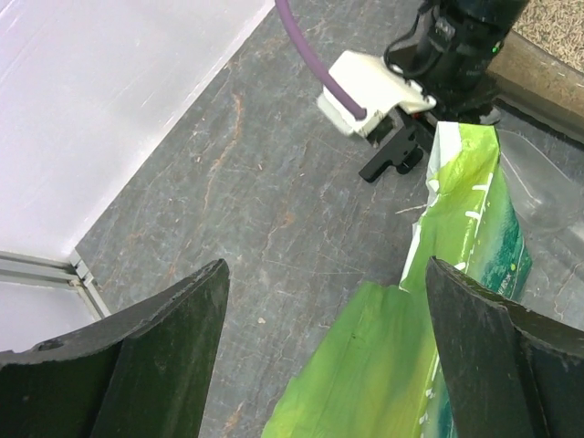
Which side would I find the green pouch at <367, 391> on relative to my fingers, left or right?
right
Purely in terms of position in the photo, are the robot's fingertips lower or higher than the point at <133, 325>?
higher
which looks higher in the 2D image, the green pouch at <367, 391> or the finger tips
the finger tips
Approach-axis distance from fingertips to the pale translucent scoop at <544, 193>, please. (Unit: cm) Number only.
18.8
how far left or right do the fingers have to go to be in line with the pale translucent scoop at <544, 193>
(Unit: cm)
right 21.4
